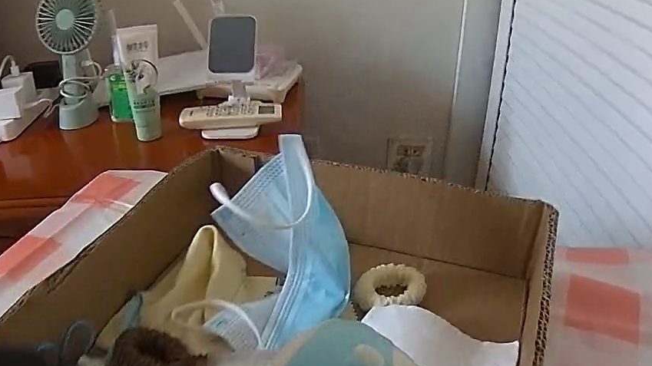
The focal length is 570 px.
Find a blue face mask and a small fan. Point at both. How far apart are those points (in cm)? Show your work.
Blue face mask: at (278, 219), depth ≈ 31.7 cm
Small fan: at (68, 11), depth ≈ 68.8 cm
Gap in the image plane ≈ 48.6 cm
Depth gap = 68.8 − 31.7 = 37.1 cm
Distance = √(gap in the image plane² + depth gap²) = √(48.6² + 37.1²) = 61.1 cm
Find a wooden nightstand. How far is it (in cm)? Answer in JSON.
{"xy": [18, 182], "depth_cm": 63.8}
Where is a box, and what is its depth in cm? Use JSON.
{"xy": [482, 251], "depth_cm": 39.0}
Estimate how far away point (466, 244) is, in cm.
39.2
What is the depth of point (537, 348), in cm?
24.8
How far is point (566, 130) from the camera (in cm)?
68.1
